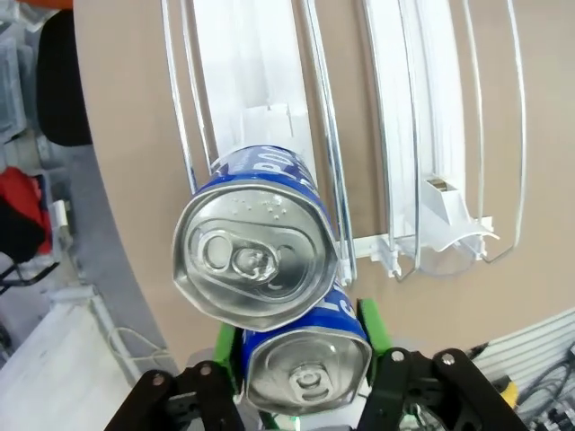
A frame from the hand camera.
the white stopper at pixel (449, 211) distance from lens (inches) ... 8
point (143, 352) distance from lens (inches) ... 56
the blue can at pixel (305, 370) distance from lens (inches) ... 4
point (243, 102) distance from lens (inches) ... 8
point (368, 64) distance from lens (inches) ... 8
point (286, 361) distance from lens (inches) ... 4
